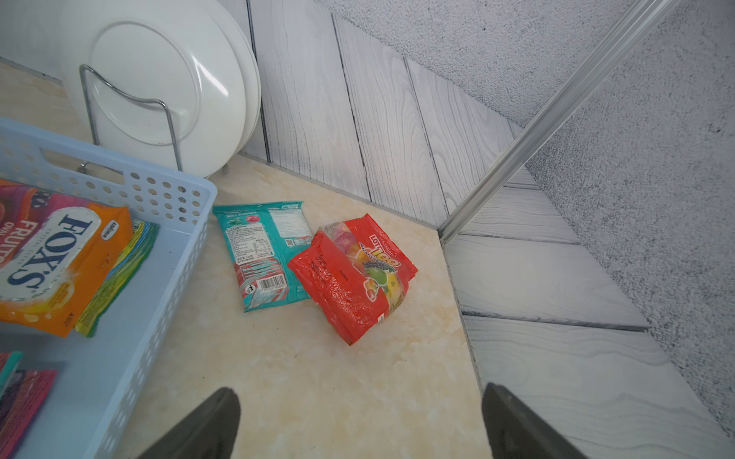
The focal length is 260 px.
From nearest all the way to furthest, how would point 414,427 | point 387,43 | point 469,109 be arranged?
point 414,427 < point 387,43 < point 469,109

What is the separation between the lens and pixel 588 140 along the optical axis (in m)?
0.408

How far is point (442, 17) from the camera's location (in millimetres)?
372

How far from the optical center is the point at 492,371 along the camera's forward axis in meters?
0.446

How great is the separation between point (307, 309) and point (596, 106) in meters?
0.533

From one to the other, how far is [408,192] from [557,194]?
25.7 cm

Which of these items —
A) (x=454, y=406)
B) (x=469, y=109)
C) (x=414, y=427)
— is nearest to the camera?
(x=414, y=427)

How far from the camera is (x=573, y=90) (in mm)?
421

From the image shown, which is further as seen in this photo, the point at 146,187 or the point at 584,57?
the point at 584,57

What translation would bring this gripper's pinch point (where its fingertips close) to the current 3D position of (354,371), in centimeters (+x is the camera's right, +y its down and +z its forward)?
(-1.0, 9.9, 23.1)

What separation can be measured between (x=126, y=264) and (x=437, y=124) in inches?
18.56

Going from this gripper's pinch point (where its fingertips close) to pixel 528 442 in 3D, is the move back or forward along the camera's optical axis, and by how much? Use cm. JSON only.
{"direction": "back", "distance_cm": 2.9}

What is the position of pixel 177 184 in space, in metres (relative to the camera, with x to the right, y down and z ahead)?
(-0.206, -0.063, 0.287)

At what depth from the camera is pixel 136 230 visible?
294mm

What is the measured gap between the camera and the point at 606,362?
324 millimetres

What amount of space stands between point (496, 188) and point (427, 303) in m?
0.257

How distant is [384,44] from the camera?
1.257ft

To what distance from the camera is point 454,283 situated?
0.576 metres

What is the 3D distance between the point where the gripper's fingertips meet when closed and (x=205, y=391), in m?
0.233

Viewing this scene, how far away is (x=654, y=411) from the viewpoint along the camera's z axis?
278mm

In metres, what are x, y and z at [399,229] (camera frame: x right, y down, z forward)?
(0.079, -0.029, 0.545)

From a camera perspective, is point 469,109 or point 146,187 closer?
point 146,187

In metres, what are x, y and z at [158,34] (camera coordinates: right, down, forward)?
(-0.208, -0.201, 0.263)

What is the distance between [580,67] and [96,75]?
0.646 m

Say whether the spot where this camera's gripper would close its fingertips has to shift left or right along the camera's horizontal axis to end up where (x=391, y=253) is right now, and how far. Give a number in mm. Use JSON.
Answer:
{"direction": "right", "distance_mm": 45}

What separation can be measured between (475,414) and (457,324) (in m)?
0.130
